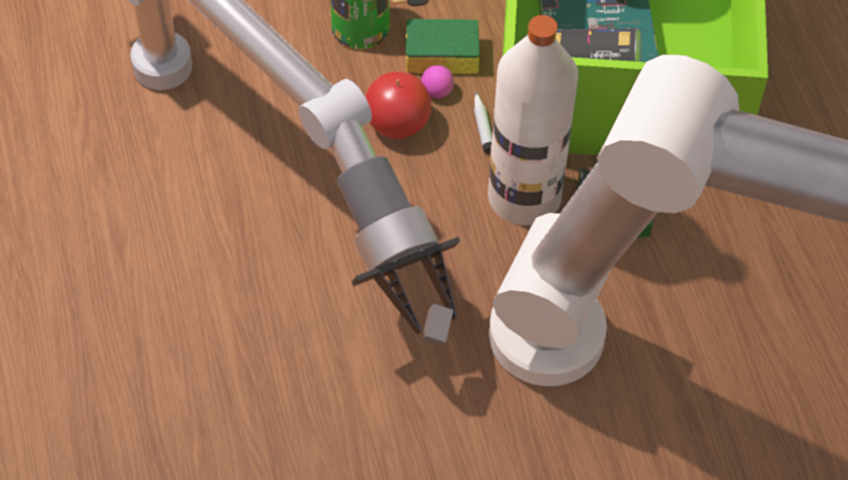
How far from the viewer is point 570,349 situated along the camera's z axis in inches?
79.05

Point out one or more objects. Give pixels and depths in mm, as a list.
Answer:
- ball (438,81): 2213 mm
- sponge (442,45): 2241 mm

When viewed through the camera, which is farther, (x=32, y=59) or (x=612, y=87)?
(x=32, y=59)

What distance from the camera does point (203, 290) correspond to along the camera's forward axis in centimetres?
208.4

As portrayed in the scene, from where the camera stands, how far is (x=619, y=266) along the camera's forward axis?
2.11m

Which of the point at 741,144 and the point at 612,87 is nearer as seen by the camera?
the point at 741,144

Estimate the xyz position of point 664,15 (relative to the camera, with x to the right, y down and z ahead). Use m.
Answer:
(0.309, -0.288, 2.320)

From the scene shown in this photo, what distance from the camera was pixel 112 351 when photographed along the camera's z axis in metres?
2.04

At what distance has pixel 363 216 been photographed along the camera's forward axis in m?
1.97

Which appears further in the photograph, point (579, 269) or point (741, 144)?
point (579, 269)

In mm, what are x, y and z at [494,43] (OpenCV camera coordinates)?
(90, -250, 2294)

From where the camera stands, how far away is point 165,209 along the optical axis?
84.47 inches

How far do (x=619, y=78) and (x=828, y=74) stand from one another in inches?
13.76

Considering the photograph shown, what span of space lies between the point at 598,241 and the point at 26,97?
2.684 feet

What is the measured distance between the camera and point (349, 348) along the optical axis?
6.708 ft

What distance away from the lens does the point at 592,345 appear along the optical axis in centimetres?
201.1

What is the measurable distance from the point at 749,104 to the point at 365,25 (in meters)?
0.49

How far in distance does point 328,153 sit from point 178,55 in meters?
0.23
